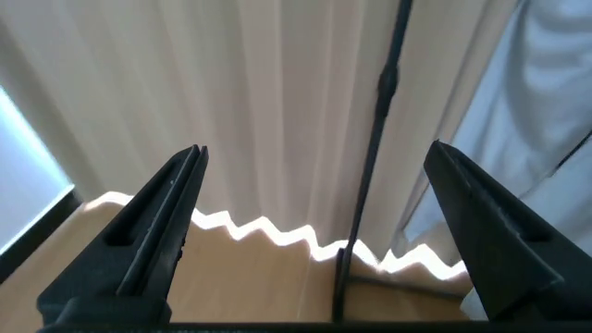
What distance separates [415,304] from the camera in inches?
43.47

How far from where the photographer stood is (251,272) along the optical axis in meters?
1.216

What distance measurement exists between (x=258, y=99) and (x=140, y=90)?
1.282 ft

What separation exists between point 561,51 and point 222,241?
48.17 inches

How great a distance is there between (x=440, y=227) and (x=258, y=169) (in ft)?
2.191

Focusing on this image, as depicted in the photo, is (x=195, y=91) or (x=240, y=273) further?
(x=240, y=273)

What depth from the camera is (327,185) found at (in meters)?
1.020

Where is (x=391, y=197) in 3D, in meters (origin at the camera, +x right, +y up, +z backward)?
(0.321, -0.096, -0.981)

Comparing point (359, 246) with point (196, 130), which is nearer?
point (196, 130)

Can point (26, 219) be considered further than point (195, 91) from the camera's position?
Yes

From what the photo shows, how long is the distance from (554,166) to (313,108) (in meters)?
0.567

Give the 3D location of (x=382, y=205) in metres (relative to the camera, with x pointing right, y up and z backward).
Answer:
(0.307, -0.130, -1.035)

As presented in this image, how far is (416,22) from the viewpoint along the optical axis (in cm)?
65.7

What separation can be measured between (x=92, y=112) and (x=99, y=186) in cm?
52.0

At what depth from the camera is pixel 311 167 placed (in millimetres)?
1024

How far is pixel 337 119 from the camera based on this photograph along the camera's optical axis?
2.734 ft

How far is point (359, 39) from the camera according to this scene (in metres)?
0.652

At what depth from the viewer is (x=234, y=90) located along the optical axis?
0.884 metres

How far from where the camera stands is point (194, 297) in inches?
45.29

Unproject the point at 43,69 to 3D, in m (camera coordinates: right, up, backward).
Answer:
(-0.809, 0.320, -0.999)

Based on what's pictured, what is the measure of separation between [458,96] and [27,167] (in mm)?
1634
